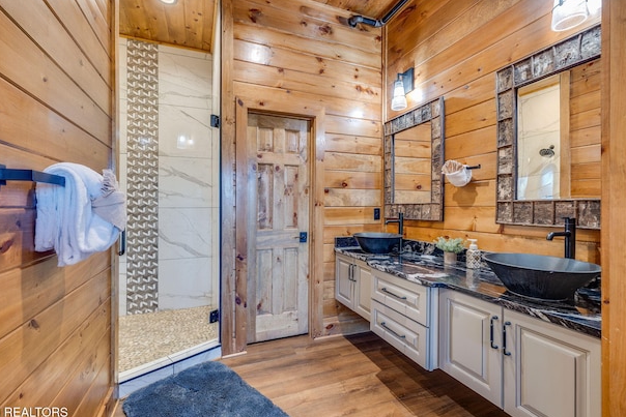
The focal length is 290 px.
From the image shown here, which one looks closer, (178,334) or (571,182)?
(571,182)

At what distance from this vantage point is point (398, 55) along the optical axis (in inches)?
109

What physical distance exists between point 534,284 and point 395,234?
4.89 ft

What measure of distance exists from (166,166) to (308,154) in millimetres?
1555

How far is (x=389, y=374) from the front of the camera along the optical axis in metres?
2.11

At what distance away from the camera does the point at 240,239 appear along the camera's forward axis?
233 centimetres

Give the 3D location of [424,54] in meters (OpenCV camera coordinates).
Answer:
(0.93, -1.30, 2.48)

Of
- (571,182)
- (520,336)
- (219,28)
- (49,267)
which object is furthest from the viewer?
(219,28)

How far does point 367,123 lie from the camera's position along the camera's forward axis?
285 centimetres

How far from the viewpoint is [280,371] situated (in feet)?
6.95

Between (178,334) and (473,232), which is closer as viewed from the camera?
(473,232)

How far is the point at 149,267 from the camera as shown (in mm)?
3006

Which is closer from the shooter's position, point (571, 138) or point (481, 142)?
point (571, 138)

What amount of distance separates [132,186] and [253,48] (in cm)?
182

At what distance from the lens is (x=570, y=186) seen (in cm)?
152

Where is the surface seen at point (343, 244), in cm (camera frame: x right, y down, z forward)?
(28, 34, 273)

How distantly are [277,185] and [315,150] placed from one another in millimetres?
468

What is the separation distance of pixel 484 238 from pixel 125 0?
334 cm

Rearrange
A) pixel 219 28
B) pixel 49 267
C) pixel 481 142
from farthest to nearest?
1. pixel 219 28
2. pixel 481 142
3. pixel 49 267

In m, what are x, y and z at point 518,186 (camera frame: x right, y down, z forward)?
(1.21, -0.13, 1.74)

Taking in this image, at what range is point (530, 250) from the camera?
1.70 meters

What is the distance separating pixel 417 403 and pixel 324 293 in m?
1.12

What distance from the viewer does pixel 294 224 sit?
265cm
